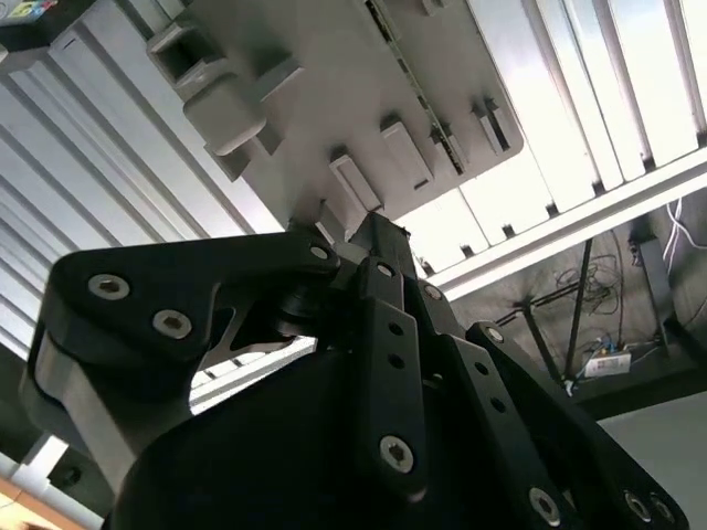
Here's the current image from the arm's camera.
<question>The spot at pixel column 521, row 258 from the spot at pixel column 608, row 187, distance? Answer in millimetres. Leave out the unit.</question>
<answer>91</answer>
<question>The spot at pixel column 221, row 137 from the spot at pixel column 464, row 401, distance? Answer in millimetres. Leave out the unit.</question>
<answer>171</answer>
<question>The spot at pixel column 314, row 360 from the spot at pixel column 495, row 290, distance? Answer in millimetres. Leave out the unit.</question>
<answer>1403</answer>
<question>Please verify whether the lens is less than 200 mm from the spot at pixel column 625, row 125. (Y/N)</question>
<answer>N.</answer>
